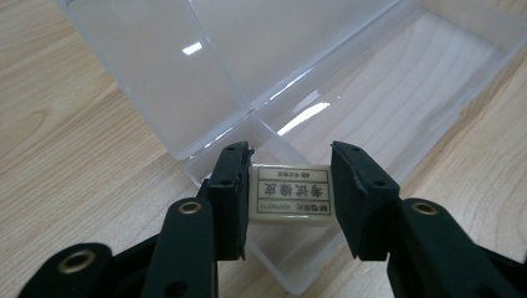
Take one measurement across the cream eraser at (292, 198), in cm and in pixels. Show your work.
Actual size ≈ 2.2 cm
Opposite edges: (292, 165), (292, 220)
Size in pixels = 220 - 165 = 55 px
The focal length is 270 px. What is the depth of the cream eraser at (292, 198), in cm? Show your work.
Depth = focal length × actual size / size in pixels = 270 × 2.2 / 55 = 10.8 cm
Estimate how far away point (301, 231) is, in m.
0.126
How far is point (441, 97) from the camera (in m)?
0.163
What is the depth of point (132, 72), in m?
0.105
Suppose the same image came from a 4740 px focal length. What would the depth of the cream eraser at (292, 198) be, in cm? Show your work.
Depth = focal length × actual size / size in pixels = 4740 × 2.2 / 55 = 189.6 cm
